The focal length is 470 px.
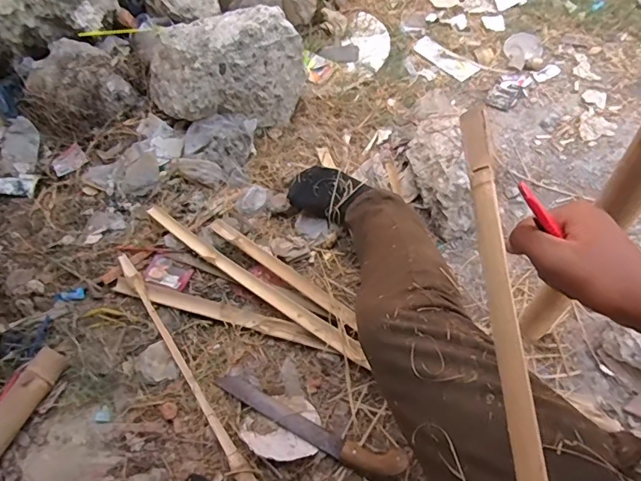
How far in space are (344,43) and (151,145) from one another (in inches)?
22.61

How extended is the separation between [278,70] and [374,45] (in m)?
0.37

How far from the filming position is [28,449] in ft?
2.34

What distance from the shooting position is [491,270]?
310mm

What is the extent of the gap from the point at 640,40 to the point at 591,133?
0.36 meters

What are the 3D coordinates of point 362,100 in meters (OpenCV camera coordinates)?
(0.101, -0.340, 1.138)

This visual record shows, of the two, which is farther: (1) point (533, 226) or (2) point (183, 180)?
(2) point (183, 180)

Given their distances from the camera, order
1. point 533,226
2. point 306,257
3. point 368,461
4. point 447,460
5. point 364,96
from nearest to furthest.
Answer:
point 533,226
point 447,460
point 368,461
point 306,257
point 364,96

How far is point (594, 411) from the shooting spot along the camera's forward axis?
0.70m

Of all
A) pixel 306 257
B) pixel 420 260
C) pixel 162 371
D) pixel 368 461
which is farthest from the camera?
pixel 306 257

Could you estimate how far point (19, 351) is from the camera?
2.576 feet

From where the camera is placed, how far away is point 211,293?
86.9cm

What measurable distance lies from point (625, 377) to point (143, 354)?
30.46 inches

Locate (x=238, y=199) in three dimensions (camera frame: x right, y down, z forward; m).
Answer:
(-0.171, -0.085, 0.981)

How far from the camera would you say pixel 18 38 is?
3.495ft

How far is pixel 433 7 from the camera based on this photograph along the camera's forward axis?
133.0 centimetres

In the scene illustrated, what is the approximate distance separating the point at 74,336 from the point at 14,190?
418 millimetres

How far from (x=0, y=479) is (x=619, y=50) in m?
1.56

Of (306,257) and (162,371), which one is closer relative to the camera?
(162,371)

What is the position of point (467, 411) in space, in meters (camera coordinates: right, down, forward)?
(0.131, 0.152, 0.419)

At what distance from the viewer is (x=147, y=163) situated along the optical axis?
1.03 meters

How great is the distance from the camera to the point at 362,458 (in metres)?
0.67

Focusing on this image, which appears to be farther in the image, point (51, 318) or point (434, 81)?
point (434, 81)
